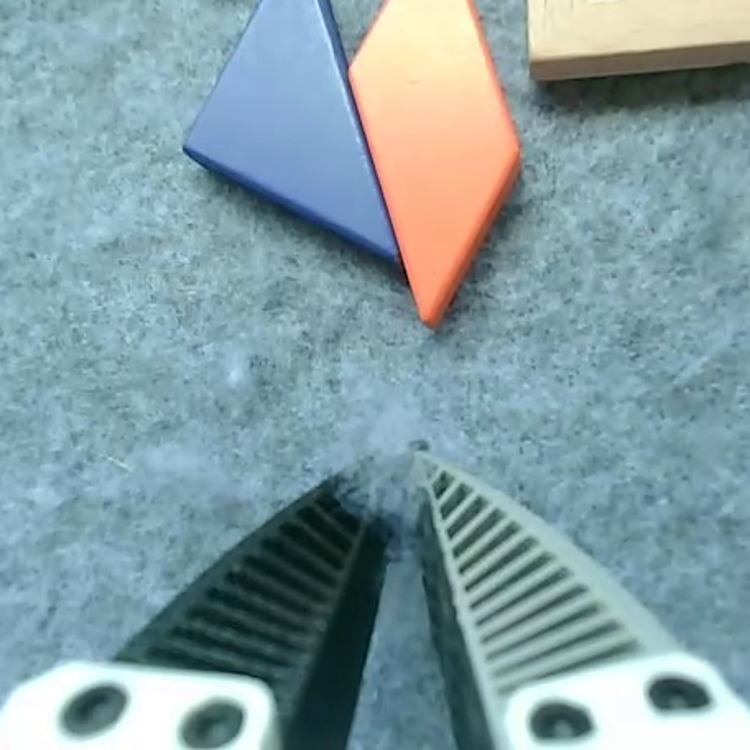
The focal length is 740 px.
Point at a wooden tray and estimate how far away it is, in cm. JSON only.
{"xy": [602, 17], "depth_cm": 12.9}
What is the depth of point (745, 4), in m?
0.126
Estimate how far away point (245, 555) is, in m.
0.102
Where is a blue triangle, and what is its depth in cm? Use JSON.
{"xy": [277, 129], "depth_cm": 13.7}
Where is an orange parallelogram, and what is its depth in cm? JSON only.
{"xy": [430, 101], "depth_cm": 13.2}
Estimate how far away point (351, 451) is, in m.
0.140
